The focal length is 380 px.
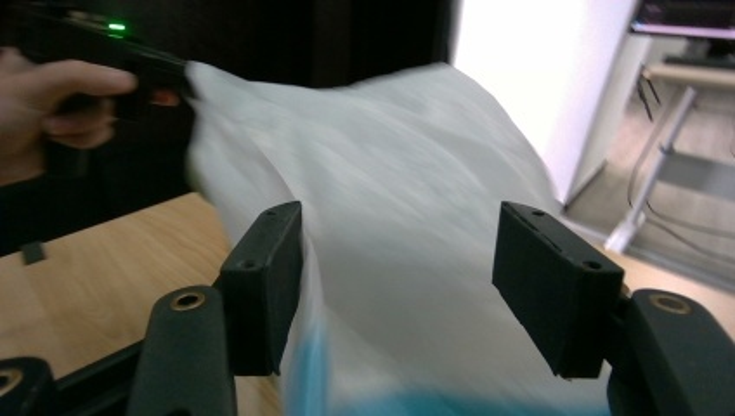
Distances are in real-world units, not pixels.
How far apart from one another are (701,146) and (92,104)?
11.879ft

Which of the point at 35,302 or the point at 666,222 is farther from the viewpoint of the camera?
the point at 666,222

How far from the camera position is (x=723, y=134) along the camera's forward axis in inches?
117.61

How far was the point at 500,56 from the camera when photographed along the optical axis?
174.1cm

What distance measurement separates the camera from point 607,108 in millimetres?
1745

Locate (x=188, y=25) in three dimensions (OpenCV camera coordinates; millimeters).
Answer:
(-549, -562, 1152)

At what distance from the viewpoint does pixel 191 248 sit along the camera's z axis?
0.47 metres

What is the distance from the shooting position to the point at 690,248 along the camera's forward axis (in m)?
1.63

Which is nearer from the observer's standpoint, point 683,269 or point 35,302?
point 35,302

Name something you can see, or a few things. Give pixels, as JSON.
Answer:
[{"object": "bag", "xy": [390, 189]}]

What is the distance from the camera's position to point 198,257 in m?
0.46

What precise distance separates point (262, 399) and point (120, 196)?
3.753 ft

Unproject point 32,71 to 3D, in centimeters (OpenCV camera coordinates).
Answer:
(-22.9, -9.3, 25.7)

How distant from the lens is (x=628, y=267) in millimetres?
478

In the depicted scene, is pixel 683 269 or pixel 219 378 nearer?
pixel 219 378

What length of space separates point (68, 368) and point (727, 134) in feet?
13.70

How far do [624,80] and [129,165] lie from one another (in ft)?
7.01

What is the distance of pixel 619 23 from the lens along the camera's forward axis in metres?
1.41
